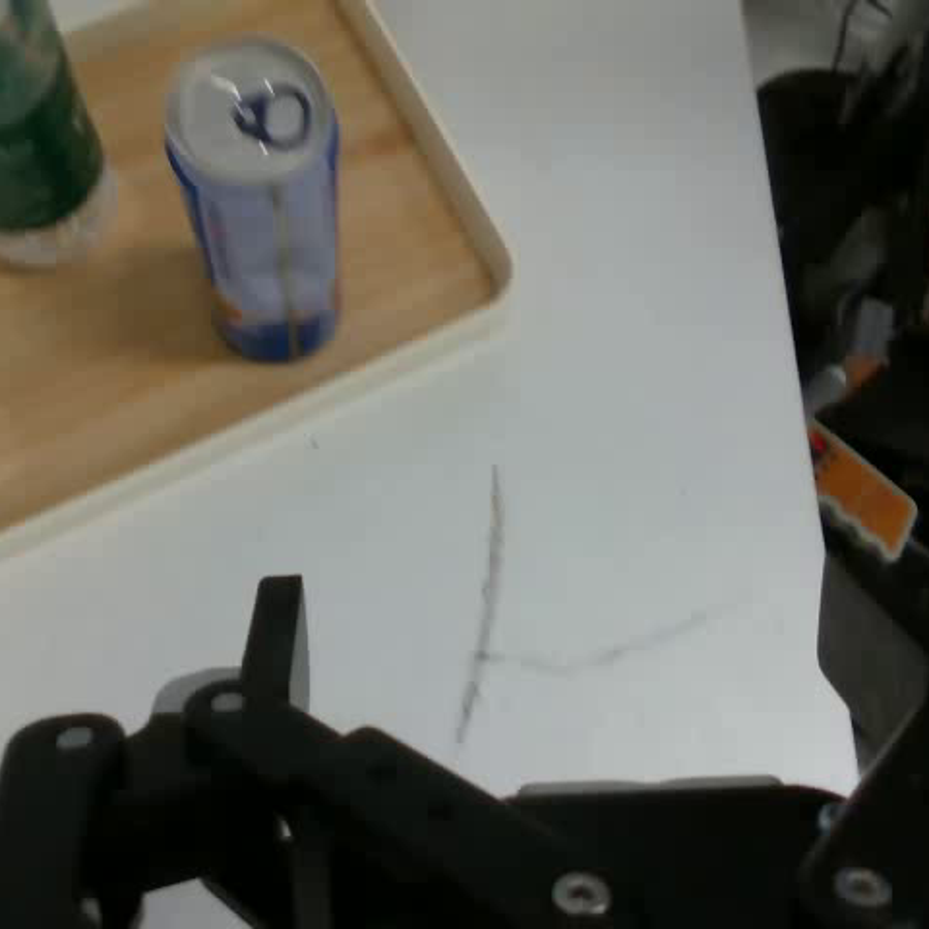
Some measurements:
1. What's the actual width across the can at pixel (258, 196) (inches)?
2.0 in
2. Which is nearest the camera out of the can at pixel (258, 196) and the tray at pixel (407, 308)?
the can
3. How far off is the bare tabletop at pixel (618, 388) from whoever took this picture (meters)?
0.475 m
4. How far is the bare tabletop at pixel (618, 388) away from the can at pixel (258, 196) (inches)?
7.5 in
